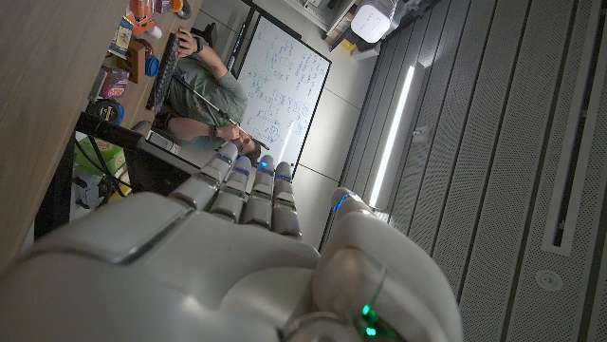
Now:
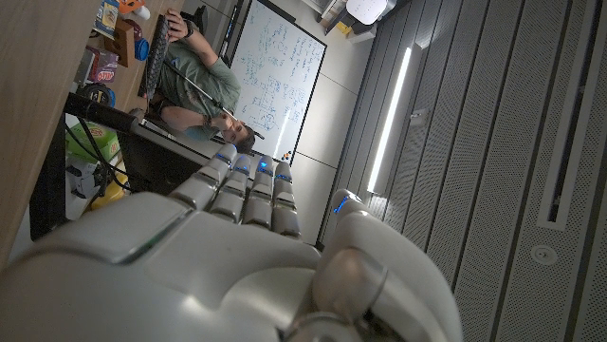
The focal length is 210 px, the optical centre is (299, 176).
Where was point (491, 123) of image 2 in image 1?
[494, 143]
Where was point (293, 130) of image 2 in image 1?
[296, 143]
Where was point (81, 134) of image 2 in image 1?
[88, 147]
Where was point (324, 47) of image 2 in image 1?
[329, 63]
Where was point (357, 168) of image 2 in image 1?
[359, 183]
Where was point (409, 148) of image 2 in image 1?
[411, 165]
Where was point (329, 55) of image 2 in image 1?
[333, 71]
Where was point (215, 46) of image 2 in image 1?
[223, 60]
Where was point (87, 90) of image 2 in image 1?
[98, 106]
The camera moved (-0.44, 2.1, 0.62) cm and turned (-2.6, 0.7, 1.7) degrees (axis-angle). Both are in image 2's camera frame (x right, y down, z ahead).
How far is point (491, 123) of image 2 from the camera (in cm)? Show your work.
In image 1: (494, 143)
Lens distortion: small
Without the rotation = (494, 143) rotated by (2.6, -0.7, -1.7) degrees = (490, 128)
Parallax in y = 128 - 123 = 5 px, too small to triangulate
Depth by eye ≈ 121.0 cm
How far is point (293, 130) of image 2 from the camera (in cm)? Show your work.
In image 1: (296, 143)
Lens distortion: small
Without the rotation = (296, 143) rotated by (2.6, -0.7, -1.7) degrees = (292, 133)
Parallax in y = 133 - 130 = 3 px, too small to triangulate
Depth by eye ≈ 204.9 cm
